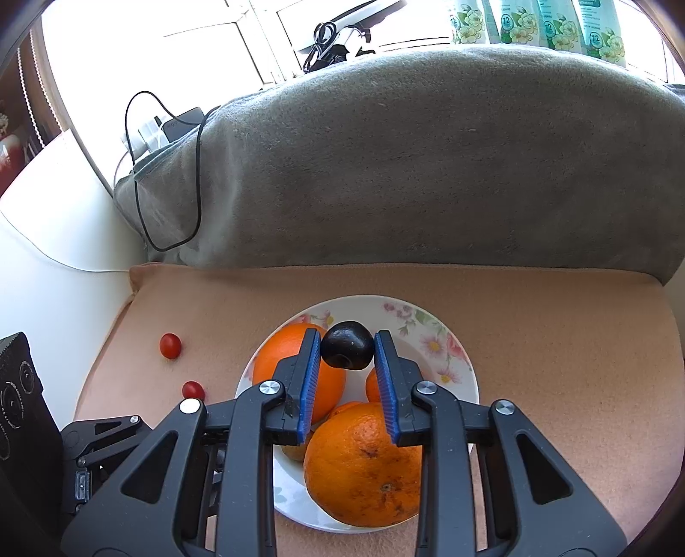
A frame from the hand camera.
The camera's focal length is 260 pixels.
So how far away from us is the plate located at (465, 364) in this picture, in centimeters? 14.7 centimeters
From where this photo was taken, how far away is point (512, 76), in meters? 0.092 meters
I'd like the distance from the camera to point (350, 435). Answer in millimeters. 97 millimeters
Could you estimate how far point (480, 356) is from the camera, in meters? 0.170 meters
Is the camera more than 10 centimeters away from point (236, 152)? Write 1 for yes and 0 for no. 1
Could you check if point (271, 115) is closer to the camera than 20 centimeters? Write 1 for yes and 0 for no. 1
